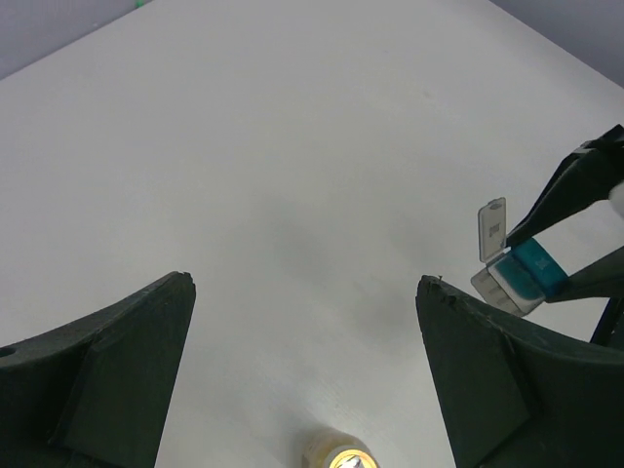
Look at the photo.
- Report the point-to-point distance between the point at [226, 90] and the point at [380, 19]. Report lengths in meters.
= 0.275
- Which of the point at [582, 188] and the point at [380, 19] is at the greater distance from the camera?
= point at [380, 19]
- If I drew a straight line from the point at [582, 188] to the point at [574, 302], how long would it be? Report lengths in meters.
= 0.314
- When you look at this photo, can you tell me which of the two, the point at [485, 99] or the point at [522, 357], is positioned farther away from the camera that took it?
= point at [485, 99]
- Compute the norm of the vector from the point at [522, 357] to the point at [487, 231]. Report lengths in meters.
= 0.177
